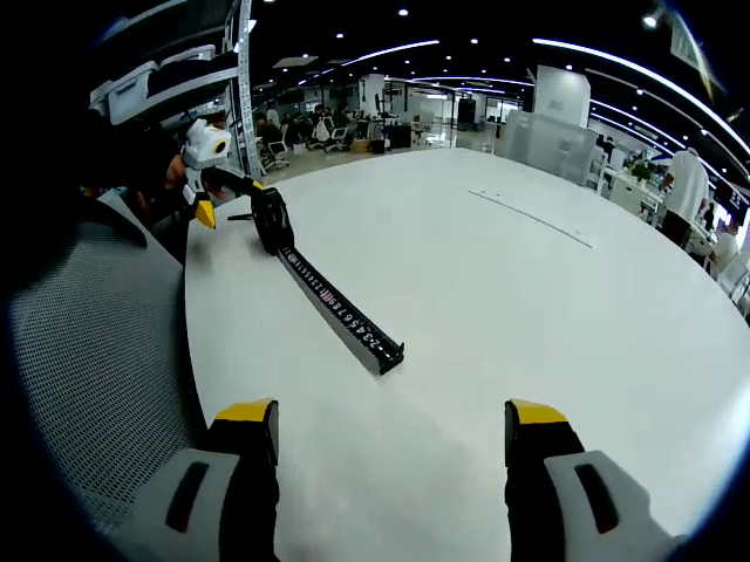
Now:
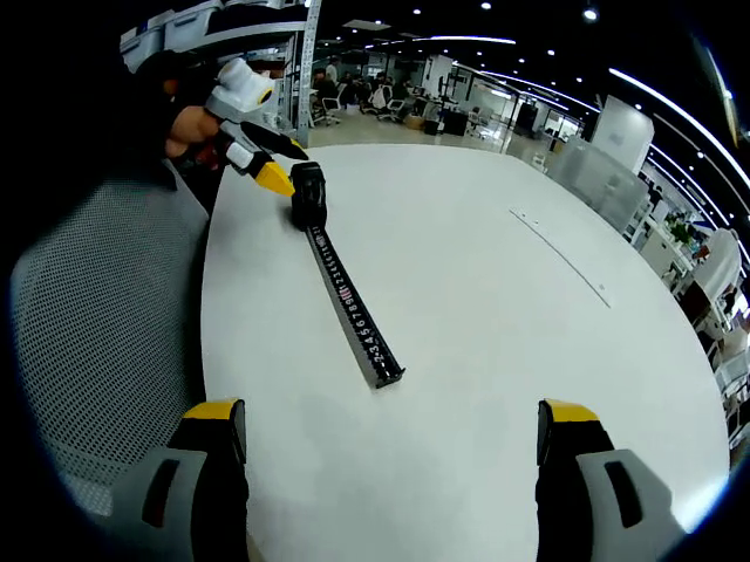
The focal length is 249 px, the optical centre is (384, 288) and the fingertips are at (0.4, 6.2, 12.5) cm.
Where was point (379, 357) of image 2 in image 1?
[374, 343]
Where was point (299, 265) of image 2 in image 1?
[278, 285]
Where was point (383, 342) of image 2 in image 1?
[375, 327]
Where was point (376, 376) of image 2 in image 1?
[377, 362]
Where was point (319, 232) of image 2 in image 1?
[290, 251]
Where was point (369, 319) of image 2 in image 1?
[356, 310]
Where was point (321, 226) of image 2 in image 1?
[291, 246]
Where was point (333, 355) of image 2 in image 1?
[328, 353]
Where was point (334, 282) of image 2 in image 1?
[314, 289]
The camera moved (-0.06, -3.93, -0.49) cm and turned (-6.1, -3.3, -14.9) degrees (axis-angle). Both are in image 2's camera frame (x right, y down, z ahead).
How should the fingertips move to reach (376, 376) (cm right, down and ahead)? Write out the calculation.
Same point in image 1: (377, 362)
Lens distortion: small
Corrected for the turn = (377, 362) rotated by (6.1, 3.3, 14.9) degrees = (376, 332)
Parallax in y = 332 − 376 = -44 px
Pixels from centre = 332 − 288 = 44 px
Depth = (focal length × move down − pixels from centre × move ahead) / parallax = (249 × (-3.93) − 44 × (-0.49)) / (-44) = (-978.57 − (-21.56)) / (-44) = -957.01 / (-44) = 21.8 cm
Right of the camera ≈ -0.7 cm
Down from the camera ≈ 8.1 cm
Offset = (right, down, depth) − fingertips = (-0.7, 8.1, 21.8) − (0.4, 6.2, 12.5) = (-1.1, 1.9, 9.3) cm
If I closed now, would that point be between the fingertips? no
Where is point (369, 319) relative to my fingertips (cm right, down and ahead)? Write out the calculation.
Same point in image 1: (356, 310)
Lens distortion: small
Corrected for the turn = (356, 310) rotated by (6.1, 3.3, 14.9) degrees = (369, 278)
Parallax in y = 278 − 319 = -41 px
Pixels from centre = 278 − 288 = -10 px
Depth = (focal length × move down − pixels from centre × move ahead) / parallax = (249 × (-3.93) − (-10) × (-0.49)) / (-41) = (-978.57 − 4.9) / (-41) = -983.47 / (-41) = 24.0 cm
Right of the camera = (x − centre x) × depth / focal length = (369 − 384) × 24.0 / 249 = -1.4 cm
Down from the camera = (y − centre y) × depth / focal length = (319 − 288) × 24.0 / 249 = 3.0 cm
Offset = (right, down, depth) − fingertips = (-1.4, 3.0, 24.0) − (0.4, 6.2, 12.5) = (-1.8, -3.2, 11.5) cm
If I closed now, would that point be between the fingertips? no
